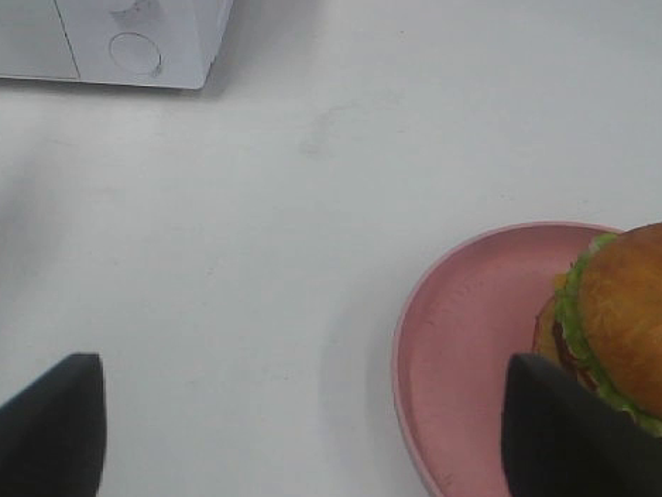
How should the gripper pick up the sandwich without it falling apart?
Grip it gently and keep it level.
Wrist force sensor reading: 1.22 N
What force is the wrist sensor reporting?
1.22 N
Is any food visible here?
Yes, a burger.
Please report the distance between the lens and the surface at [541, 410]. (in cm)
10.8 centimeters
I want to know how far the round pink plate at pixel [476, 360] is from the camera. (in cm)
38.8 centimeters
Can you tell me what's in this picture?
A burger with lettuce sits on a pink plate on a whitish surface, with part of a grey box-like object at the top left and two dark gripper fingers at the bottom.
